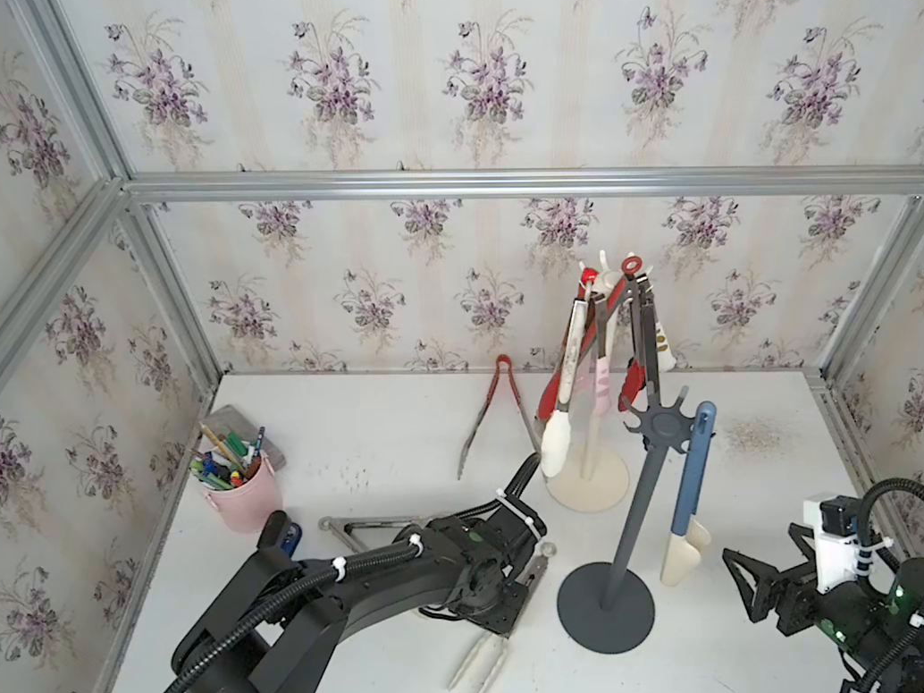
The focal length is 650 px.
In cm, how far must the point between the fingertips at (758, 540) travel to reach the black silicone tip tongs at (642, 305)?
30.0
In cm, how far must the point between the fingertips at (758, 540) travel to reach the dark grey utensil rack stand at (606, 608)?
27.2
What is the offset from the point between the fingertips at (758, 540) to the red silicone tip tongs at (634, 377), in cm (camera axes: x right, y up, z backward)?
-10.8, 19.6, -15.8
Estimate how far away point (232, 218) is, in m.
1.030
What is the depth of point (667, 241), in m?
1.092
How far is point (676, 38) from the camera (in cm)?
86.1
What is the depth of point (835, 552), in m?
0.619
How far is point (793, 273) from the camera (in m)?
1.136
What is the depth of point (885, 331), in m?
1.151
